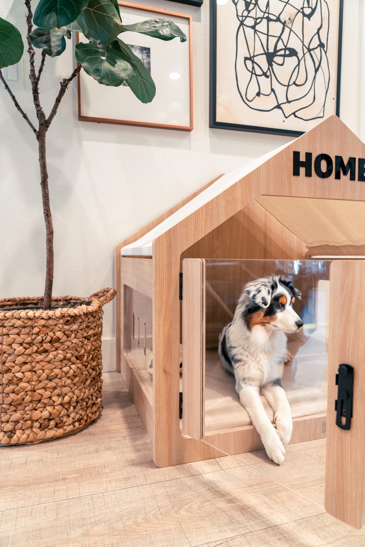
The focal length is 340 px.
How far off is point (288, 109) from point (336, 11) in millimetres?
527

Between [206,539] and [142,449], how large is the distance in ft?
0.95

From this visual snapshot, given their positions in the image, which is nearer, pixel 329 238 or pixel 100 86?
pixel 329 238

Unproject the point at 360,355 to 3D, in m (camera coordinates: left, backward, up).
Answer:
(-0.23, -0.44, -0.11)

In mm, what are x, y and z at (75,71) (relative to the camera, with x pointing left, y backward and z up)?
(284, -892, 537)

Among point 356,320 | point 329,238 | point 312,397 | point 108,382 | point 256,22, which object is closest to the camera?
point 356,320

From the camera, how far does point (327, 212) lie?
2.87 ft

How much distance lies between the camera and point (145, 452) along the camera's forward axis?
0.76 meters

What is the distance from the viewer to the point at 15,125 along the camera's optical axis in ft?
3.91

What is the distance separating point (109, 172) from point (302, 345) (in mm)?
1013

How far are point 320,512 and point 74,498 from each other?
1.42 feet

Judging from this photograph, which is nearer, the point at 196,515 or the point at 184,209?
the point at 196,515

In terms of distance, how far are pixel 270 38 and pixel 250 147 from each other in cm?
47

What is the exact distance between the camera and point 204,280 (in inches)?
25.9

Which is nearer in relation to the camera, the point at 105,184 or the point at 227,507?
the point at 227,507

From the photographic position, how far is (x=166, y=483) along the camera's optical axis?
65cm

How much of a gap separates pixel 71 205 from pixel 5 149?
0.29 m

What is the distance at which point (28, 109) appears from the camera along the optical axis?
120 cm

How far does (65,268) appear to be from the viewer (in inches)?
49.5

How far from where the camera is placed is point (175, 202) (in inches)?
53.9

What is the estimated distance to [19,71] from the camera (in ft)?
3.87

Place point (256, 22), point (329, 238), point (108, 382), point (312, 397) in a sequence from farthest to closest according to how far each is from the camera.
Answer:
point (256, 22) > point (108, 382) > point (329, 238) > point (312, 397)

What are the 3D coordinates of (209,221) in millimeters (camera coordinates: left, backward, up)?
(-58, -711, 110)
